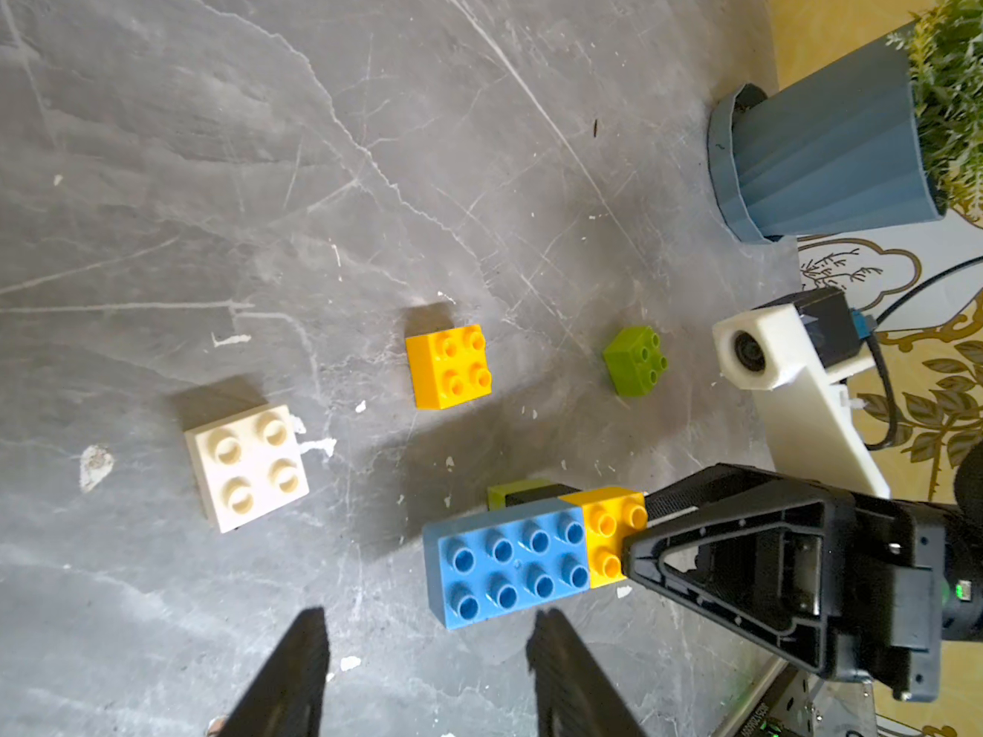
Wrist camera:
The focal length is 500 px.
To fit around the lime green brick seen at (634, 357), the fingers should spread 4 cm.
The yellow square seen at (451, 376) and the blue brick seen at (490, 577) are 8 cm apart.
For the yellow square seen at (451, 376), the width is 3 cm.
